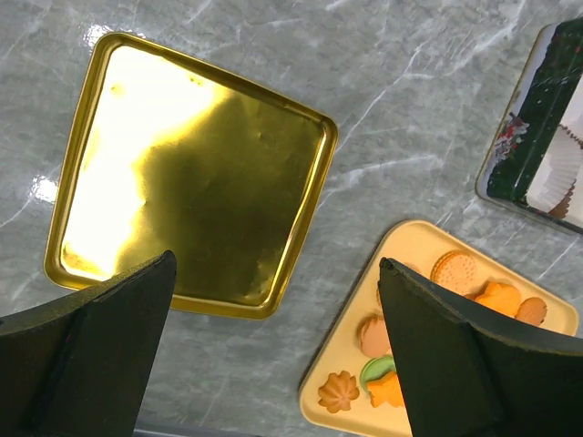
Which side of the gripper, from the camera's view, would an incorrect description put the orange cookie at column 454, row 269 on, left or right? Left
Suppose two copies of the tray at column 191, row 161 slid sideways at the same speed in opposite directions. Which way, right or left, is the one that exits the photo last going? Right
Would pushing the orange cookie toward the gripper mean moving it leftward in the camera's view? Yes
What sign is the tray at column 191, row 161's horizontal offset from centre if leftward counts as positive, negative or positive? Positive
